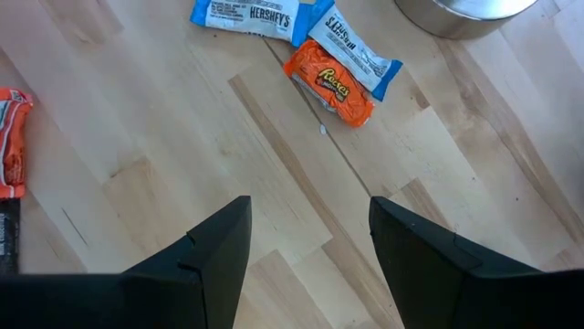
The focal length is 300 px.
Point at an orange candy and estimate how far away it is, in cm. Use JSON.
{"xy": [313, 68], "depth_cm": 22.8}
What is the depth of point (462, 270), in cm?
5.9
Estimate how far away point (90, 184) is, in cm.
23.4
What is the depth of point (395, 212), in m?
0.089
